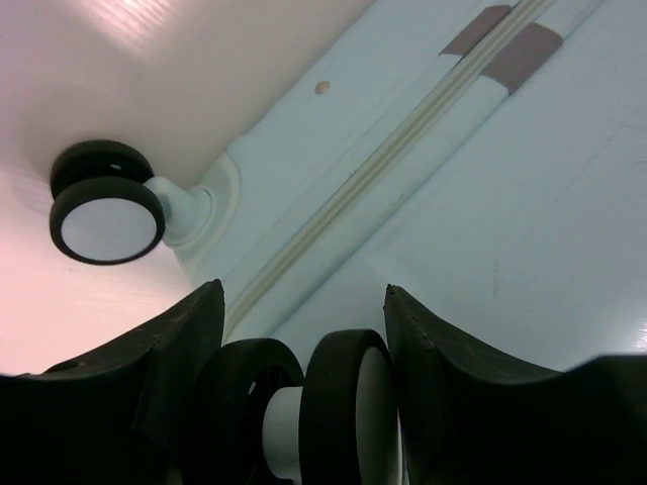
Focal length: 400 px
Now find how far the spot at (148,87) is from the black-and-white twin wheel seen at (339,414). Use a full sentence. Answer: The estimated distance from the spot at (148,87) to the black-and-white twin wheel seen at (339,414) is 21.1 centimeters.
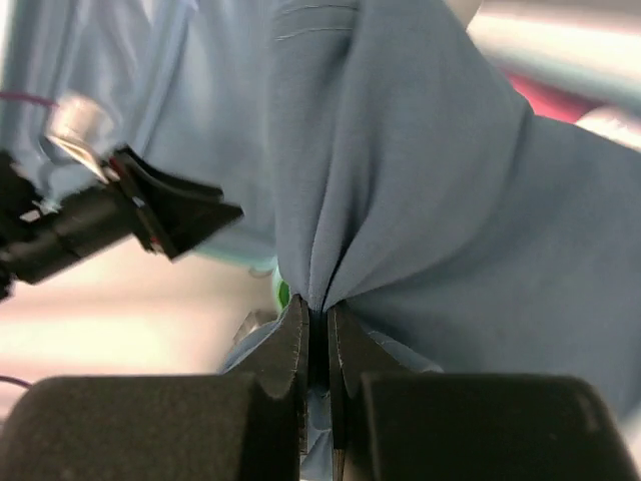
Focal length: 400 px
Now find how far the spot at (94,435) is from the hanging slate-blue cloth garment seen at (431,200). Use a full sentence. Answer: The estimated distance from the spot at (94,435) to the hanging slate-blue cloth garment seen at (431,200) is 13.3 centimeters.
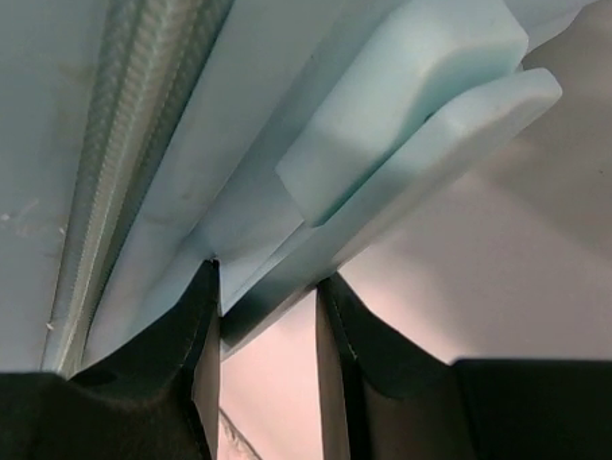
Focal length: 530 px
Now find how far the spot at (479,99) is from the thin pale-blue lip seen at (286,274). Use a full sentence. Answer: The estimated distance from the spot at (479,99) to the thin pale-blue lip seen at (286,274) is 6.0 centimeters.
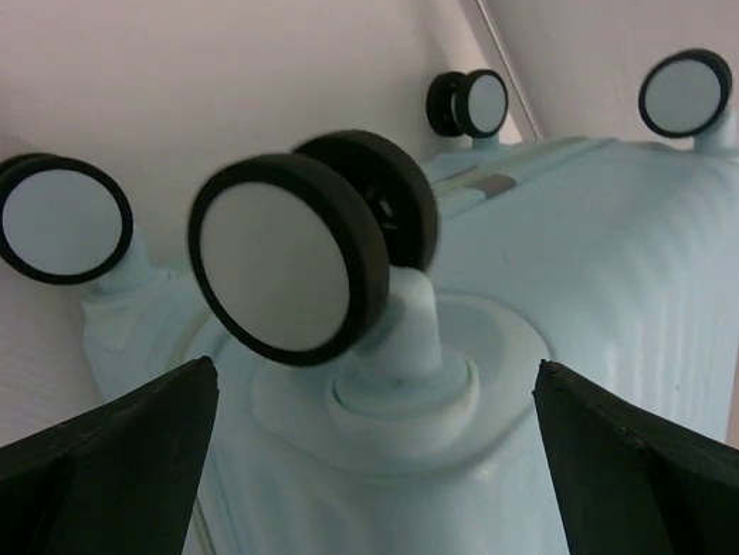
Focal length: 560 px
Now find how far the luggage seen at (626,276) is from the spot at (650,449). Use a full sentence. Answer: The estimated distance from the luggage seen at (626,276) to the spot at (650,449) is 16.7 centimeters.
